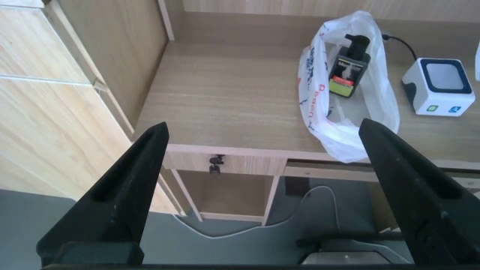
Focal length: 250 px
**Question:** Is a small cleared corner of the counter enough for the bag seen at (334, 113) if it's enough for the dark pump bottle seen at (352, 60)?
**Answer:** no

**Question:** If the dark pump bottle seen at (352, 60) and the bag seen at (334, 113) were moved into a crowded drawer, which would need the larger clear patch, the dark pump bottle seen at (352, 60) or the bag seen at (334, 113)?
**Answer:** the bag

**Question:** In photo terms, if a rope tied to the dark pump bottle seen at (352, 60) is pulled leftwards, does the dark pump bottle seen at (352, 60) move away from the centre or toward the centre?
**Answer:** toward the centre

